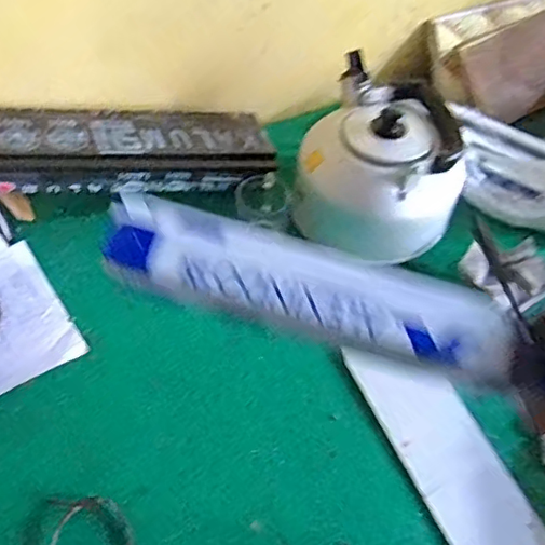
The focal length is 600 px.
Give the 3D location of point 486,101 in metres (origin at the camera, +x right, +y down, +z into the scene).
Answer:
(0.350, -0.282, 1.090)

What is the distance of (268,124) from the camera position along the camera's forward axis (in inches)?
41.78

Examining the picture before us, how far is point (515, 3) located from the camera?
110.8 centimetres

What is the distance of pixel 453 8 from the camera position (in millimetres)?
1058

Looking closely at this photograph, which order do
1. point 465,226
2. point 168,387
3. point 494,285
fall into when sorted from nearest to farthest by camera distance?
point 168,387 < point 494,285 < point 465,226

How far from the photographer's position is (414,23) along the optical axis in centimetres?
104.3

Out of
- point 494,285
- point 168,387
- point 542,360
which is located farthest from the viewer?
point 494,285

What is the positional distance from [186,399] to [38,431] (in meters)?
0.184

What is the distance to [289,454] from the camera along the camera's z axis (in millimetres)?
706

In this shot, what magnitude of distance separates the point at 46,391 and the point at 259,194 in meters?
0.408

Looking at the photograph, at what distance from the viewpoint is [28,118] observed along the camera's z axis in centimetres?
81.3

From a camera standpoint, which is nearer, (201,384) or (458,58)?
(201,384)

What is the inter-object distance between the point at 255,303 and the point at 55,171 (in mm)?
461

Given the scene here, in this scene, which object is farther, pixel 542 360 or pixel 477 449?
pixel 477 449

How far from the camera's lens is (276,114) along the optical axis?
1048 mm

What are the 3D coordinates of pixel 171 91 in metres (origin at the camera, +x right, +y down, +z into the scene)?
(-0.162, -0.278, 0.939)

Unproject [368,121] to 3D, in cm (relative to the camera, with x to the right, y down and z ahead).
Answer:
(11.9, -19.4, 82.5)

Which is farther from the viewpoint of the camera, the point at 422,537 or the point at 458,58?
the point at 458,58

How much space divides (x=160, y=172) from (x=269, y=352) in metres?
0.299

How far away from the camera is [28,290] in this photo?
814mm

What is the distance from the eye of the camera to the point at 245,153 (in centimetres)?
93.1

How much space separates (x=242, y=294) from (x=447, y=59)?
764mm

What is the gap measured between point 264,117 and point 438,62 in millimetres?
294
